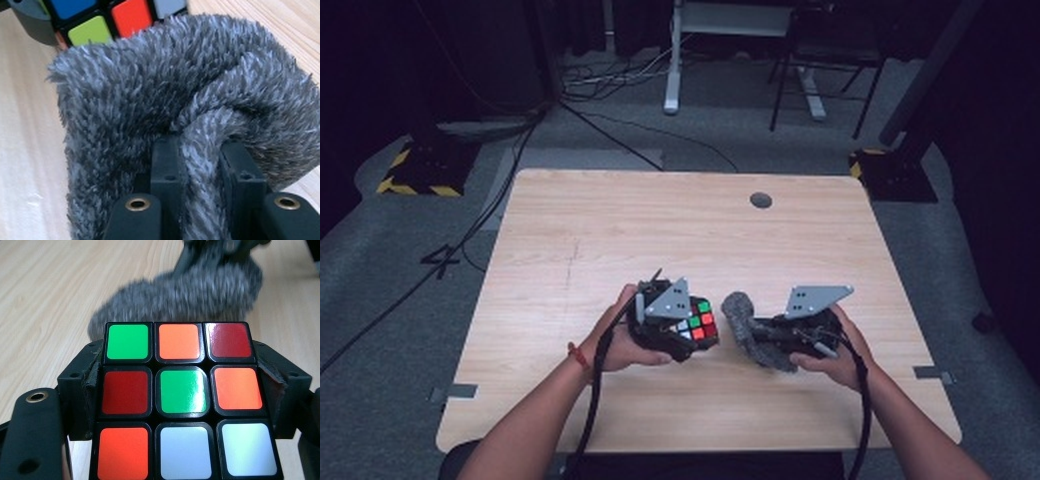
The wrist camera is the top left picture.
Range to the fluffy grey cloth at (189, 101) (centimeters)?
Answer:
Approximately 9.4cm
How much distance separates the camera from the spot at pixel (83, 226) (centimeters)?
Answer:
Approximately 9.1cm
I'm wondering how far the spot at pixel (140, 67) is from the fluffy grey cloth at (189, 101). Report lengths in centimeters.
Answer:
Approximately 2.0cm
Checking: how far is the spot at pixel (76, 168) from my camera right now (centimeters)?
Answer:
Approximately 8.9cm
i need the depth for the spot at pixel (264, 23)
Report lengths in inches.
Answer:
Approximately 11.2in
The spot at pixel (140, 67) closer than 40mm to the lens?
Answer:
Nope
